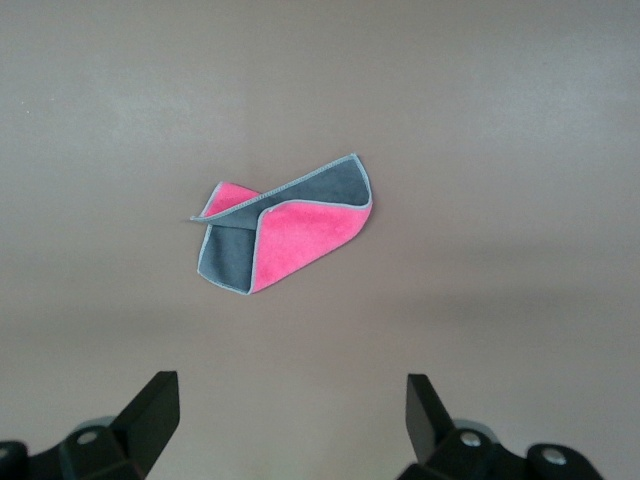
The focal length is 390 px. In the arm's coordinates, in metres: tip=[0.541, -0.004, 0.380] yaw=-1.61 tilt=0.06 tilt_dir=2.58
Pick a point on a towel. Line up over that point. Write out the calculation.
Towel: pixel (261, 237)
Going straight down, the gripper lands at: (320, 238)
Error right in the picture ≈ -0.080 m
Error up in the picture ≈ 0.003 m
Picture right, in the arm's axes = (cos(yaw), sin(yaw)) = (cos(-1.61), sin(-1.61)) = (-0.039, -0.999)
Picture up, in the arm's axes = (-sin(yaw), cos(yaw)) = (0.999, -0.039)
Move = error right × picture right + error up × picture up = -0.080 × (-0.039, -0.999) + 0.003 × (0.999, -0.039) = (0.006, 0.080) m
Target = tip + move = (0.541, -0.004) + (0.006, 0.080) = (0.547, 0.076) m
Distance to move = √(0.006² + 0.080²) = 0.080 m
Already lined up (within 0.02 m)? 0.080 ≥ 0.02, so no
